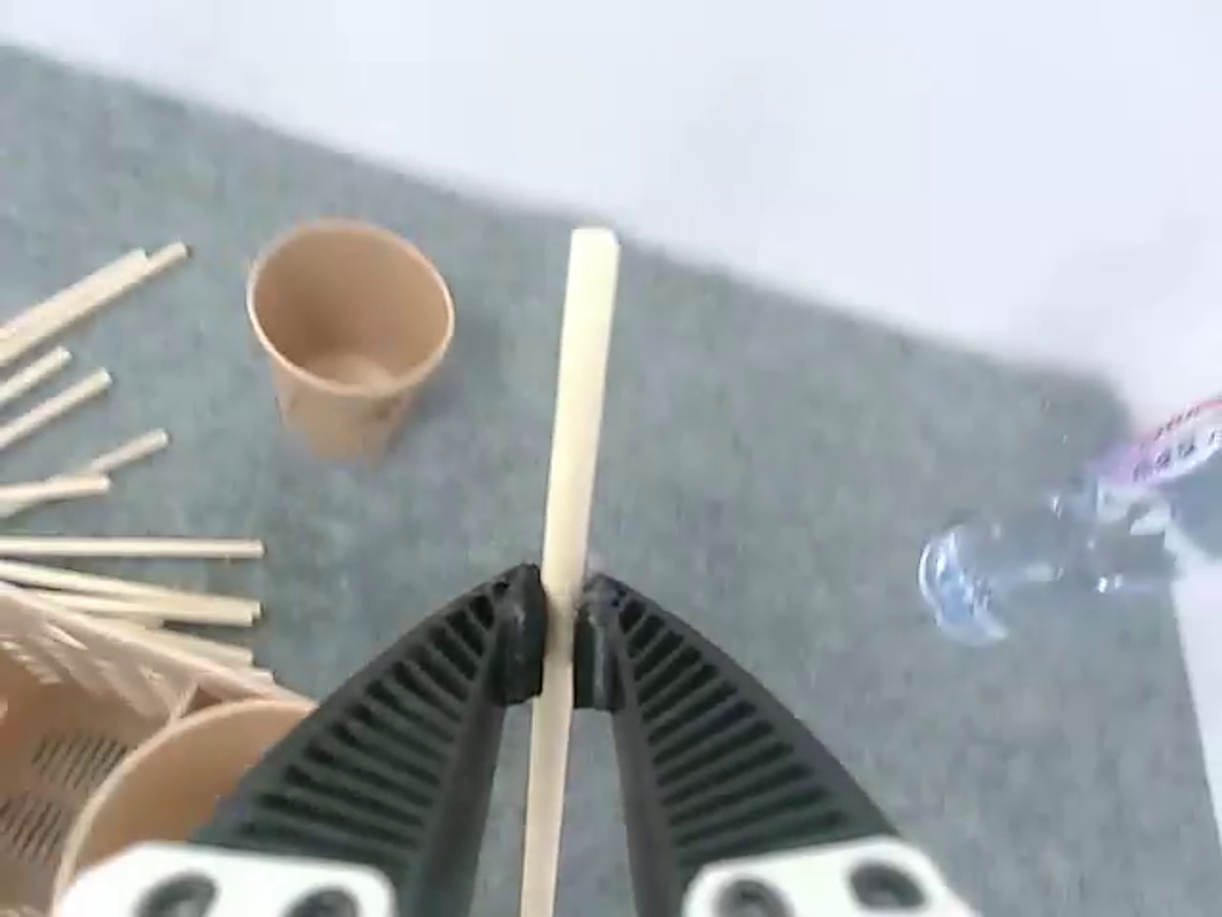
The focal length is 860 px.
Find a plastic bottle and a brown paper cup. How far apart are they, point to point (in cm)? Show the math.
Plastic bottle: pixel (1135, 520), depth: about 36.9 cm
Brown paper cup: pixel (350, 306), depth: about 38.0 cm
Gap in the image plane: about 34.9 cm
Depth gap = 38.0 - 36.9 = 1.1 cm
Distance = sqrt(gap in the image plane^2 + depth gap^2) = sqrt(34.9^2 + 1.1^2) = 34.9 cm
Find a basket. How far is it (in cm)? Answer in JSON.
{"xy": [65, 715], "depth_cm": 31.9}
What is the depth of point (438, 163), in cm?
48.5
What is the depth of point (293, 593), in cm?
36.6
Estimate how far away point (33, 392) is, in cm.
36.6
